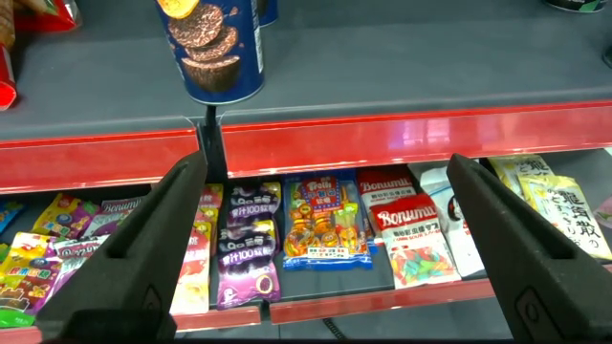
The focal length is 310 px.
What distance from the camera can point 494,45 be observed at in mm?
308

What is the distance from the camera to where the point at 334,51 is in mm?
301

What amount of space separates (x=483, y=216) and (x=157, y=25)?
0.366m

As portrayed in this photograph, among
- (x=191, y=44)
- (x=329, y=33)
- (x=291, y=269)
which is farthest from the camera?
(x=291, y=269)

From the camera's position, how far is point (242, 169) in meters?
0.241

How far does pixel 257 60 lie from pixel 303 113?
5.4 centimetres

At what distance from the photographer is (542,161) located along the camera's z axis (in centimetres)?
73.5

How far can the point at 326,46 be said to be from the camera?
30.7cm

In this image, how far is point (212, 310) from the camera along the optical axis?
54.8 cm

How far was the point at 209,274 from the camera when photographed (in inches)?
22.58

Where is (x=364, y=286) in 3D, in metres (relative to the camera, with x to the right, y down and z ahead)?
(0.109, 0.196, 0.569)

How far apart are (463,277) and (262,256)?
0.378 meters

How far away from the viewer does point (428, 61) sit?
0.288m

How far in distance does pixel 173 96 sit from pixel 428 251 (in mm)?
519

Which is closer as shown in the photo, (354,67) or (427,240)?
(354,67)

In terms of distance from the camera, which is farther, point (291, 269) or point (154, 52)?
point (291, 269)

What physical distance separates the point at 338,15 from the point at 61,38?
291 millimetres

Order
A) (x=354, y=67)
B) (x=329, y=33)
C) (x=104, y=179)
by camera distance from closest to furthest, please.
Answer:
(x=104, y=179)
(x=354, y=67)
(x=329, y=33)

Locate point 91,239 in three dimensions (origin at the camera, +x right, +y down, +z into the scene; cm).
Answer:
(-41.4, 11.8, 60.6)

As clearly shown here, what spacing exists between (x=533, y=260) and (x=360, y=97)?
0.608 feet

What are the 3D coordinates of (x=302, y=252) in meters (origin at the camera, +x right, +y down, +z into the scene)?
(-0.004, 0.136, 0.575)

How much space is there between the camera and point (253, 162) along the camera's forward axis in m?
0.240

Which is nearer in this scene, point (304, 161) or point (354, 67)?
point (304, 161)
